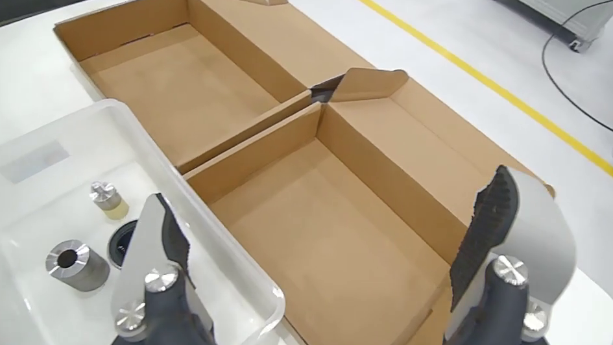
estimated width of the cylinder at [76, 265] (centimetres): 5.8
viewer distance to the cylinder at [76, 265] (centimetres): 28.4
